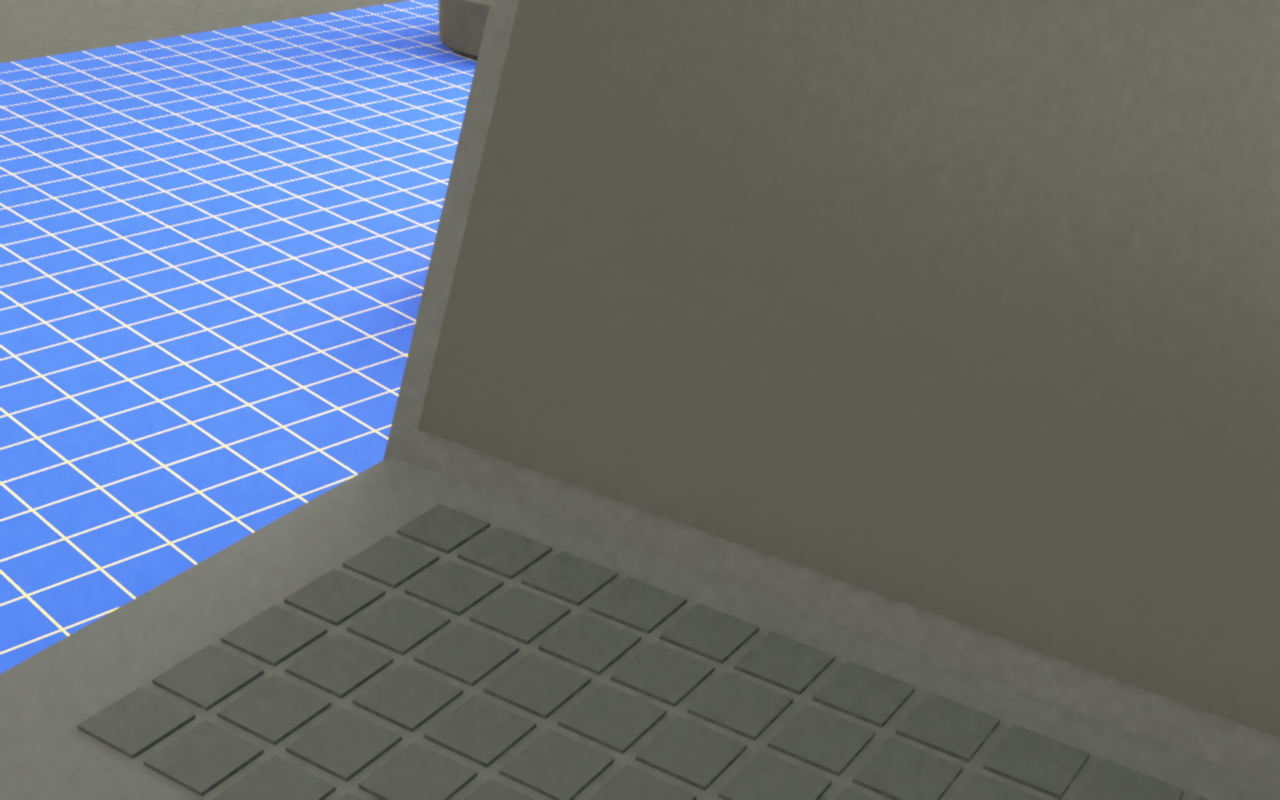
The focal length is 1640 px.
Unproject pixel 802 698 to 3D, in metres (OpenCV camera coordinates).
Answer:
(0.034, 0.062, 0.343)

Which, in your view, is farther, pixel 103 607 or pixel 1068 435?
pixel 103 607

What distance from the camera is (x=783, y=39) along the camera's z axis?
0.379m

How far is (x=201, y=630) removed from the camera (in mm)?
359

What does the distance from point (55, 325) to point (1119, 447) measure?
0.349 metres

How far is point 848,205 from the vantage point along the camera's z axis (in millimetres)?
370

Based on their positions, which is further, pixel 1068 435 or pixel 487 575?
pixel 487 575

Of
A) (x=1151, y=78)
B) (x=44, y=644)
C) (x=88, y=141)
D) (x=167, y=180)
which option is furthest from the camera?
(x=88, y=141)

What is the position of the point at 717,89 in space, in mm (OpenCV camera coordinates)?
(18, -73, 388)

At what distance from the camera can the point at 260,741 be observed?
0.325m

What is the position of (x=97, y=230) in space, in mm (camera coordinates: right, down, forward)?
(-202, -63, 612)

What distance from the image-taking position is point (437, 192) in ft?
2.177

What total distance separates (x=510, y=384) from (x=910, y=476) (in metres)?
0.109

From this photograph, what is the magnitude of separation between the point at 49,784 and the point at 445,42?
61.3cm

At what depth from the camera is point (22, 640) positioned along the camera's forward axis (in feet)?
1.227

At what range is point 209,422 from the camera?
474 mm

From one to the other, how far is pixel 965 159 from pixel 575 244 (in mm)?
101

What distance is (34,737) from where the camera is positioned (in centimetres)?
32.4

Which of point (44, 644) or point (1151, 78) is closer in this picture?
point (1151, 78)

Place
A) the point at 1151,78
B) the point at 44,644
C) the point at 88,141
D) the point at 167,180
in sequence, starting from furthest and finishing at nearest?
the point at 88,141
the point at 167,180
the point at 44,644
the point at 1151,78

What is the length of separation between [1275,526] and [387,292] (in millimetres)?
329

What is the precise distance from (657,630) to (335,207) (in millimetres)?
330

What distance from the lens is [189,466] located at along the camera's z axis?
1.477 feet
